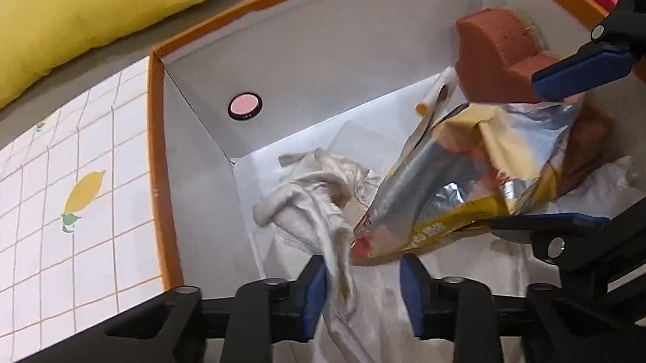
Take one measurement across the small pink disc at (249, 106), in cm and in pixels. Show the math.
True size ≈ 2.3 cm
Edges: (227, 106), (262, 106)
Size in the image = 262 − 227 = 35 px
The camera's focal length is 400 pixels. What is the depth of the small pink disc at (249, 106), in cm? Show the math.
Depth = focal length × true size / size in the image = 400 × 2.3 / 35 = 26.3 cm
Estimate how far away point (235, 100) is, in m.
0.243
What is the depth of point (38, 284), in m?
0.259
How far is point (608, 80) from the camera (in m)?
0.136
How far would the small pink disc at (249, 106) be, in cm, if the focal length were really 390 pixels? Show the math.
Depth = focal length × true size / size in the image = 390 × 2.3 / 35 = 25.6 cm
